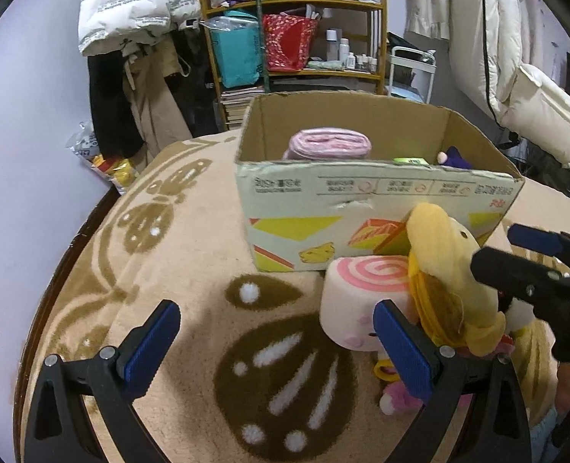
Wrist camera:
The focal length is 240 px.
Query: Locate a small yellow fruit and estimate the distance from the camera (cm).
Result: I can't find the small yellow fruit in this picture.
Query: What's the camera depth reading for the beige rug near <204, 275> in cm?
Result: From where the picture was taken, the beige rug near <204, 275> is about 20.6 cm away.
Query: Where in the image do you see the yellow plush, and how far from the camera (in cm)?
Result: <448, 275>, 10.4 cm
